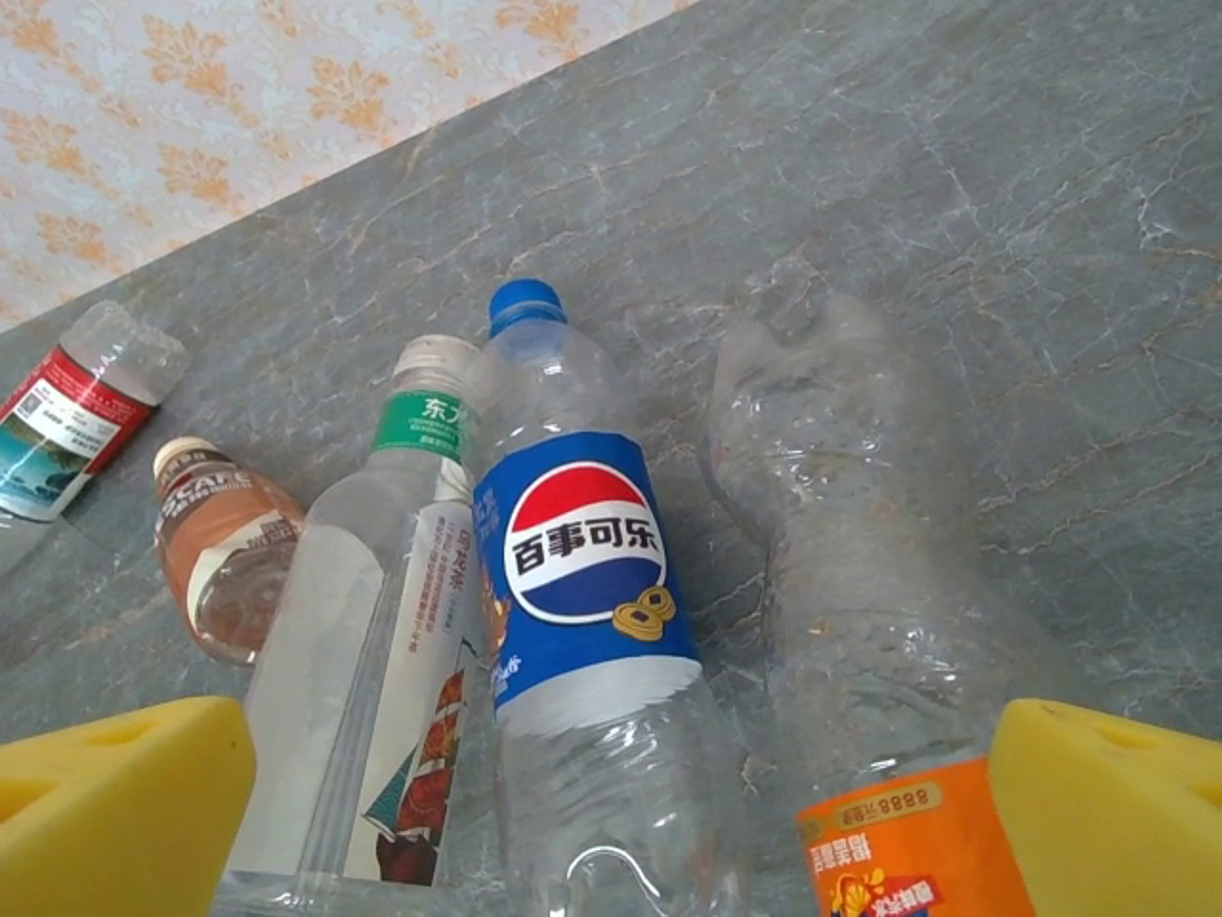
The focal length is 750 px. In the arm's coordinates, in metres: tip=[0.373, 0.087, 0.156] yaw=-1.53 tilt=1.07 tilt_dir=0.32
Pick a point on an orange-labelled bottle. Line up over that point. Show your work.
Orange-labelled bottle: at (869, 650)
Where the gripper would land: (855, 827)
Offset right in the image ≈ 0.017 m
Offset up in the image ≈ 0.034 m
Image right, in the arm's axes = (cos(yaw), sin(yaw)) = (cos(-1.53), sin(-1.53)) = (0.041, -0.999)
Image up, in the arm's axes = (-sin(yaw), cos(yaw)) = (0.999, 0.041)
Move = offset right · image right + offset up · image up = 0.017 · (0.041, -0.999) + 0.034 · (0.999, 0.041) = (0.035, -0.016) m
New position = tip + move = (0.373, 0.087) + (0.035, -0.016) = (0.408, 0.071) m
Length of the move = √(0.035² + (-0.016)²) = 0.038 m
Lined up before moving (within 0.02 m)? 0.038 ≥ 0.02, so no
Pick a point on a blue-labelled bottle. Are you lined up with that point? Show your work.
Blue-labelled bottle: at (583, 612)
Where the gripper would land: (855, 827)
Offset right in the image ≈ -0.053 m
Offset up in the image ≈ 0.051 m
Image right, in the arm's axes = (cos(yaw), sin(yaw)) = (cos(-1.53), sin(-1.53)) = (0.041, -0.999)
Image up, in the arm's axes = (-sin(yaw), cos(yaw)) = (0.999, 0.041)
Move = offset right · image right + offset up · image up = -0.053 · (0.041, -0.999) + 0.051 · (0.999, 0.041) = (0.049, 0.055) m
New position = tip + move = (0.373, 0.087) + (0.049, 0.055) = (0.422, 0.142) m
Length of the move = √(0.049² + 0.055²) = 0.074 m
Lined up (within 0.02 m)? 0.074 ≥ 0.02, so no
